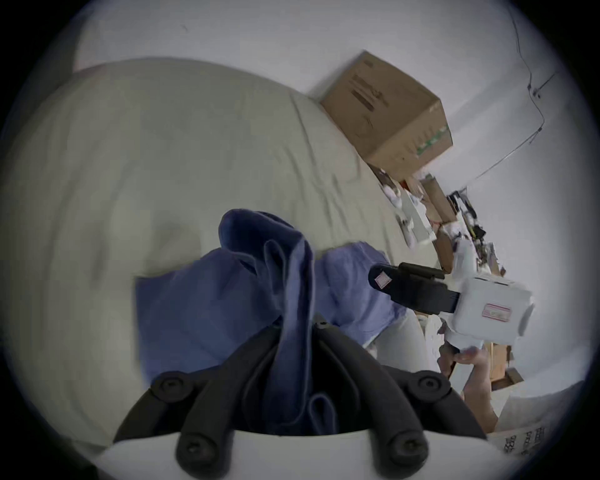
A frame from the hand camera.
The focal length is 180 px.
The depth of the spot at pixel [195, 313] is 0.15 metres.
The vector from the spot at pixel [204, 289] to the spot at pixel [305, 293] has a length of 0.12 metres.
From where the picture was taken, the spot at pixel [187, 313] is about 0.14 metres away.
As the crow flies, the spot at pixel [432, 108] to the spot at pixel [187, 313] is 0.98 metres.
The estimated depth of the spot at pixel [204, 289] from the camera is 0.17 metres.
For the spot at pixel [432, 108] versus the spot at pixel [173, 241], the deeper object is the spot at pixel [432, 108].
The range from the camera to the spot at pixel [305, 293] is 0.10 metres.
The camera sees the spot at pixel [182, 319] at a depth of 0.14 metres.
